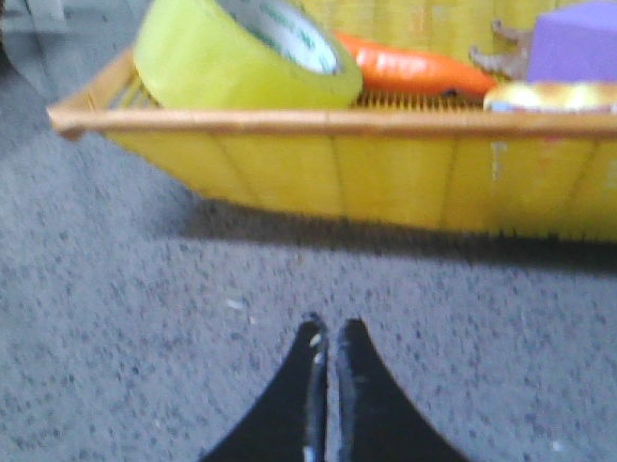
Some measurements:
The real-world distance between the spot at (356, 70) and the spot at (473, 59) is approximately 121 millimetres.
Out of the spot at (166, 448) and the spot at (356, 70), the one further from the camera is the spot at (356, 70).
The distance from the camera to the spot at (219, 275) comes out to 228 millimetres.
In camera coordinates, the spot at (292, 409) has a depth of 80 millimetres.
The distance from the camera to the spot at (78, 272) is 234 millimetres.
